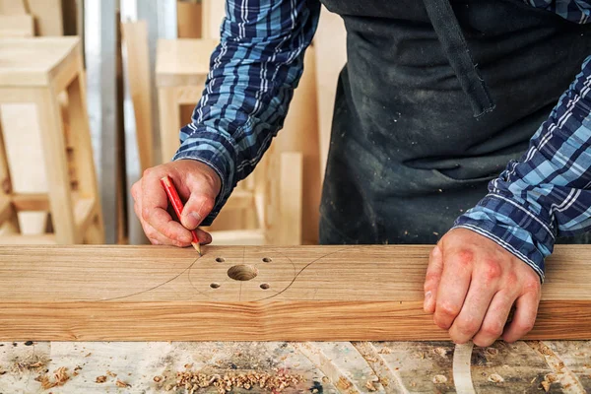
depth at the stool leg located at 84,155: 2.14 m.
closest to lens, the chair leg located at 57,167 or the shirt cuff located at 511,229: The shirt cuff.
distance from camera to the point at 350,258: 1.18 m.
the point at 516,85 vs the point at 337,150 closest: The point at 516,85.
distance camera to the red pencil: 1.20 m.
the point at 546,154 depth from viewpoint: 1.16 m.
